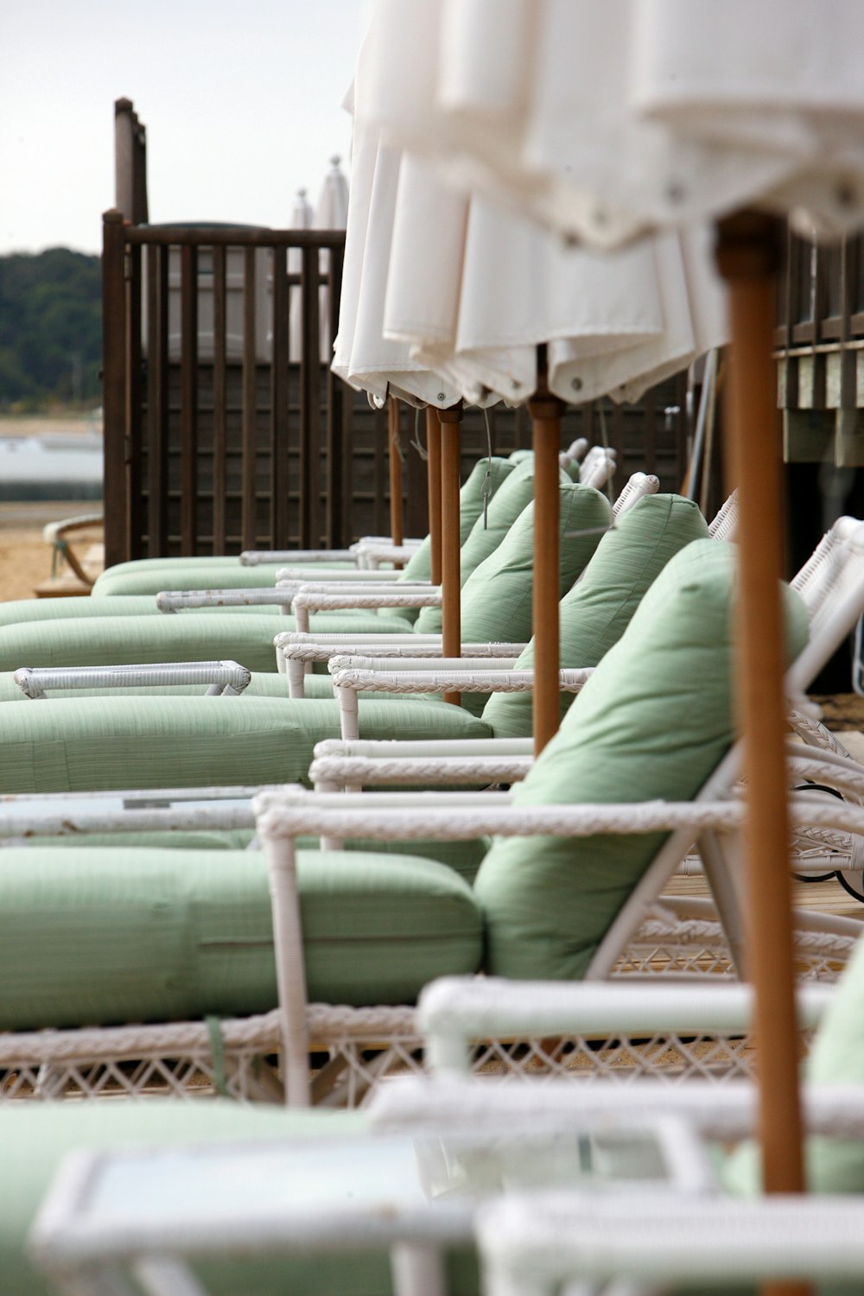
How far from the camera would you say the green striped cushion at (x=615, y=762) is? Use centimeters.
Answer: 366.4 cm.
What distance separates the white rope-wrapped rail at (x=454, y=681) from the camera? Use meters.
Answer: 4.584 m.
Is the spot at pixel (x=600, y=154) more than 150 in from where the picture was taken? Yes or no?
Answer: No.
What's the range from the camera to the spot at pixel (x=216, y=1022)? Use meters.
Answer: 3.513 m.
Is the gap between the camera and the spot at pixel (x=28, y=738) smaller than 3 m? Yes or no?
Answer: No.
